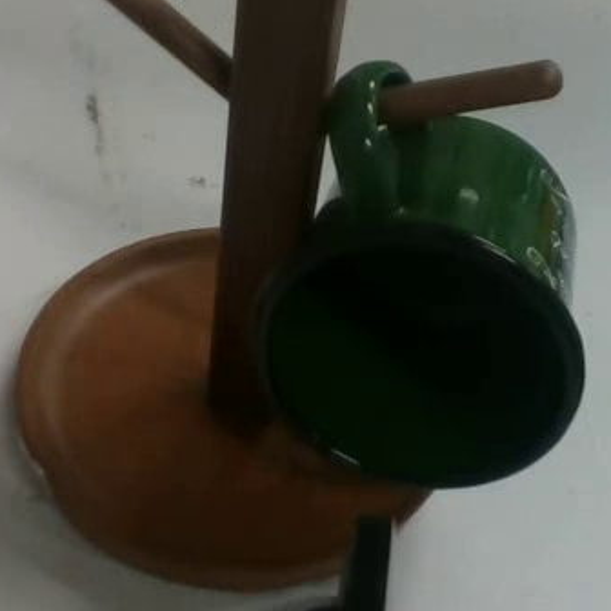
After a horizontal flip of the image, would the brown wooden mug tree sit on the left side of the green enamel mug?
no

Approaching the green enamel mug to sweep it over to the brown wooden mug tree: come at it from the right or left, in camera terms?
right

